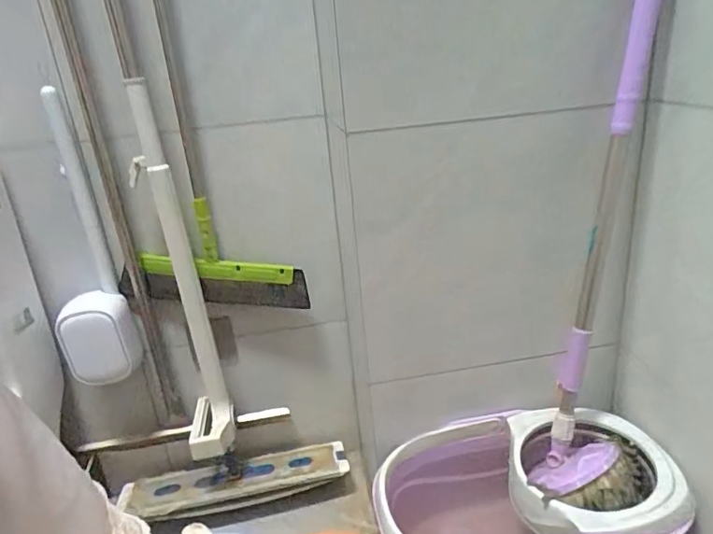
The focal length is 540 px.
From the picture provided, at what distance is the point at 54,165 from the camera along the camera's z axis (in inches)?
31.91

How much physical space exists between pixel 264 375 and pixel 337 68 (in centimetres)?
59.0

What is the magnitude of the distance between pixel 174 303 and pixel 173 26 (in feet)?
1.400

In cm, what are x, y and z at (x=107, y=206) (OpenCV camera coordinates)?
(-38.7, -9.4, 83.4)

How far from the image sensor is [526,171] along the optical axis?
83.5cm

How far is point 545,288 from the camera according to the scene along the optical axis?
79.4cm

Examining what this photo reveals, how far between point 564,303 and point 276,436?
23.41 inches

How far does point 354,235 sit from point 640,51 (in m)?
0.453

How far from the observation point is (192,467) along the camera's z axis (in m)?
0.990

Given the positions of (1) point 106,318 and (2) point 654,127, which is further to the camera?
(1) point 106,318

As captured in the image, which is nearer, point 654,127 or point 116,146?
point 654,127

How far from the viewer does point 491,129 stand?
70.3cm

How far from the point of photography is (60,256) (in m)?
0.858

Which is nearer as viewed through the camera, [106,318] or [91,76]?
[91,76]

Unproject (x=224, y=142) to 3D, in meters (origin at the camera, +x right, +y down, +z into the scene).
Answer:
(-0.209, -0.198, 0.850)

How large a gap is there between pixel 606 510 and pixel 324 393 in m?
0.512

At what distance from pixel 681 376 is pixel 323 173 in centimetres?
57.4

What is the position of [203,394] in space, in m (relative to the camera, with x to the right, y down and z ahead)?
(-0.277, 0.231, 0.969)

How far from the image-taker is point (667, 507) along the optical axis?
66.7 cm

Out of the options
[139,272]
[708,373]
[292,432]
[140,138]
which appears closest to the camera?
[708,373]

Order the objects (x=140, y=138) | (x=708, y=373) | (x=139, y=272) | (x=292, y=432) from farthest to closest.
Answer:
1. (x=292, y=432)
2. (x=139, y=272)
3. (x=140, y=138)
4. (x=708, y=373)

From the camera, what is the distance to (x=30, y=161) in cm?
80.9

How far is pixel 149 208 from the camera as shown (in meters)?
0.824
